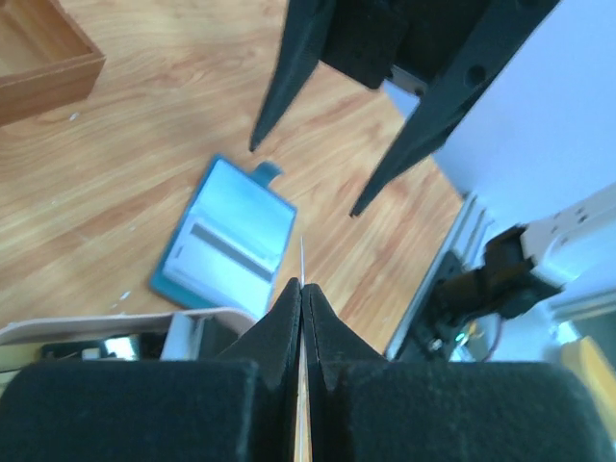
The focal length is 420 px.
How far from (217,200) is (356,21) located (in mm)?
211

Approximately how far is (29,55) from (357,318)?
0.38 m

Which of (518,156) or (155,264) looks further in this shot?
(518,156)

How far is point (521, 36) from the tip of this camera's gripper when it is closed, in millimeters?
132

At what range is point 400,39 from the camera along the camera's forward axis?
8.44 inches

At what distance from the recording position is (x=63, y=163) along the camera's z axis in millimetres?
310

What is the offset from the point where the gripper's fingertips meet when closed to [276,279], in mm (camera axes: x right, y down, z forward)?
(-29, 27, 250)

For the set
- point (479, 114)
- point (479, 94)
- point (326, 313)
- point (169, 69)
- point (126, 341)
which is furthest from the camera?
point (479, 114)

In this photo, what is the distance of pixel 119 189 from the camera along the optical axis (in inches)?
13.03

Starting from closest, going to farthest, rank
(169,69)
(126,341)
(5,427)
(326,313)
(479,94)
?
(5,427)
(326,313)
(479,94)
(126,341)
(169,69)

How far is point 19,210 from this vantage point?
278 mm

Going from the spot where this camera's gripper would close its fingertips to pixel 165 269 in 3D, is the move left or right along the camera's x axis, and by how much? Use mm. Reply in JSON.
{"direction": "left", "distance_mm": 107}

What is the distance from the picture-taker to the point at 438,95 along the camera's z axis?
18.4 centimetres

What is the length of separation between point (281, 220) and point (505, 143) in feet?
1.69

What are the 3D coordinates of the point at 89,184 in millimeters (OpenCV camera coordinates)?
(-168, -36, 316)

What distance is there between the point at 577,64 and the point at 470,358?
0.48 meters

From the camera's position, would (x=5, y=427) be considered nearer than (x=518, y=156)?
Yes

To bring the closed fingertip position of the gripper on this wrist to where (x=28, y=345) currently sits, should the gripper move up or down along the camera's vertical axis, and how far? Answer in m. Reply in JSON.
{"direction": "down", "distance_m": 0.045}

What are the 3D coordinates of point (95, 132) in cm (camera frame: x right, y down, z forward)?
(-17.4, -8.1, 33.8)

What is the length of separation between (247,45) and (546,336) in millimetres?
708

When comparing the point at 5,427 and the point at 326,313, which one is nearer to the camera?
the point at 5,427

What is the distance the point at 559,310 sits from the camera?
0.82 meters

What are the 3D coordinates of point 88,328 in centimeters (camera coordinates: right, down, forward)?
(-13.5, 6.0, 25.1)

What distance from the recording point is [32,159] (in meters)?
0.30

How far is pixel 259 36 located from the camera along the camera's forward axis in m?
0.55

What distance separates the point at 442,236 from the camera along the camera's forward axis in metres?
0.65

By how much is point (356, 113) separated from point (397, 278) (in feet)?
0.87
